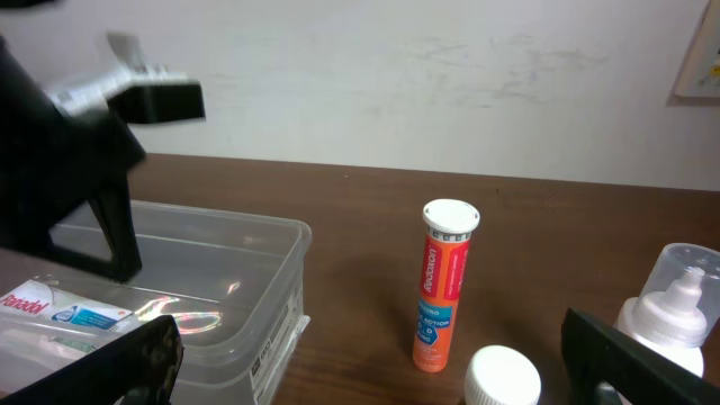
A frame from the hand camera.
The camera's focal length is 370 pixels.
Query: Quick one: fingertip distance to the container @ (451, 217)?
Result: about 5.5 inches
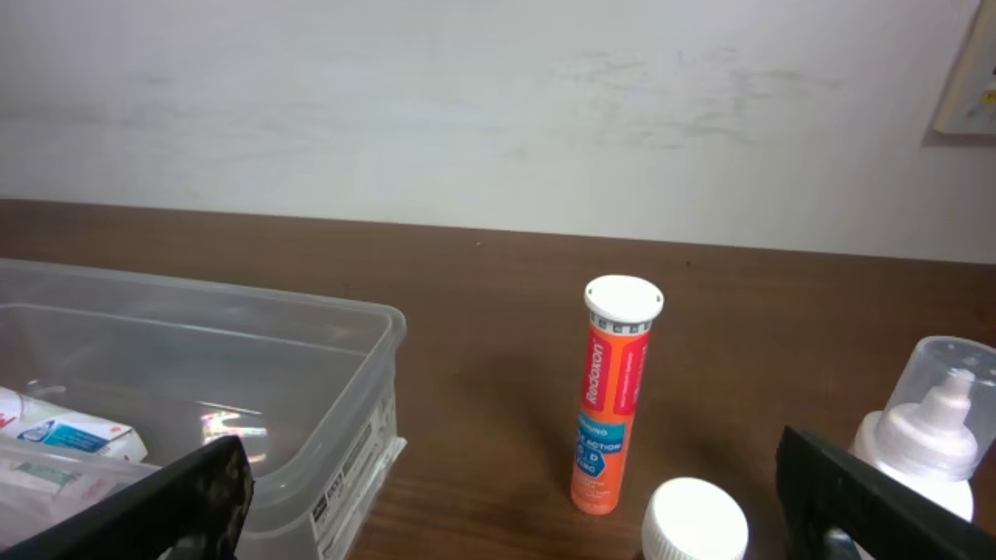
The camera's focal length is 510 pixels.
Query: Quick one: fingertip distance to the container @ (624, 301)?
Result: about 5.5 inches
